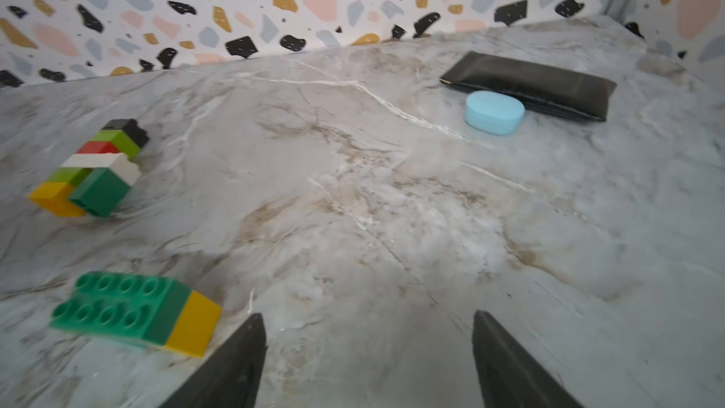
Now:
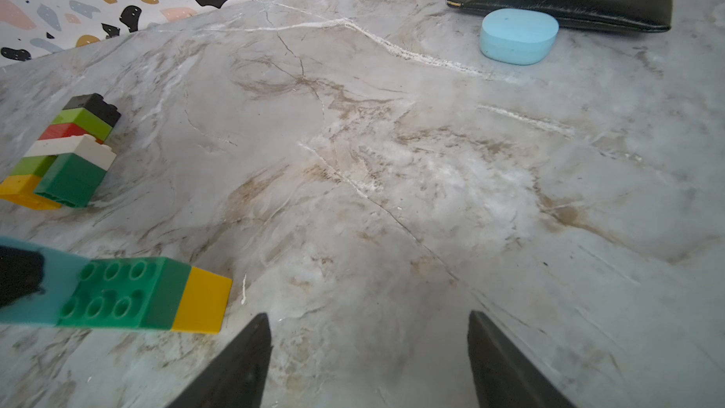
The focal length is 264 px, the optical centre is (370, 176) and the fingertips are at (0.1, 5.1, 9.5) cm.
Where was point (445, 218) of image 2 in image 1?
[430, 252]
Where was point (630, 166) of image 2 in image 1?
[577, 222]
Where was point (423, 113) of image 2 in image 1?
[416, 164]
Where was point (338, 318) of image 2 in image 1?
[334, 331]
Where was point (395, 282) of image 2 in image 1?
[385, 303]
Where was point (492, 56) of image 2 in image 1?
[473, 125]
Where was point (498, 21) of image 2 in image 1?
[478, 99]
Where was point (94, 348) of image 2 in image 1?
[102, 347]
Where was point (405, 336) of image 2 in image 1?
[391, 349]
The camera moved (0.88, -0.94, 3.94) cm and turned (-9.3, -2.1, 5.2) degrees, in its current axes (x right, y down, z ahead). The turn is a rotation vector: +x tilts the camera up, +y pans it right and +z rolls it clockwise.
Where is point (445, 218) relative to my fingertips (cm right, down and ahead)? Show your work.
In image 1: (430, 252)
Lens distortion: small, but non-square pixels can throw off triangulation
Estimated depth ≈ 17.9 cm
Right of the camera = (x − centre x) × depth / focal length = (445 − 370) × 17.9 / 264 = 5.1 cm
Down from the camera = (y − centre y) × depth / focal length = (218 − 176) × 17.9 / 264 = 2.8 cm
Offset = (right, down, depth) − fingertips = (5.1, 2.8, 17.9) − (0.1, 5.1, 9.5) = (5.0, -2.3, 8.4) cm
Between the fingers? no
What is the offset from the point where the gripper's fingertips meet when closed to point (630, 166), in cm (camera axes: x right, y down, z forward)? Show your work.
In image 1: (577, 222)
Lens distortion: small
With the camera's turn undone = (577, 222) rotated by (9.3, 2.1, -5.2) degrees = (592, 160)
Shift in x = 592 − 630 = -38 px
Pixels from centre = 592 − 370 = 222 px
Depth = (focal length × move right − pixels from centre × move ahead) / shift = (264 × 0.88 − 222 × 3.94) / (-38) = (232.32 − 874.68) / (-38) = -642.36 / (-38) = 16.9 cm
Right of the camera = (x − centre x) × depth / focal length = (630 − 370) × 16.9 / 264 = 16.6 cm
Down from the camera = (y − centre y) × depth / focal length = (166 − 176) × 16.9 / 264 = -0.6 cm
Offset = (right, down, depth) − fingertips = (16.6, -0.6, 16.9) − (0.1, 5.1, 9.5) = (16.5, -5.7, 7.4) cm
Between the fingers? no
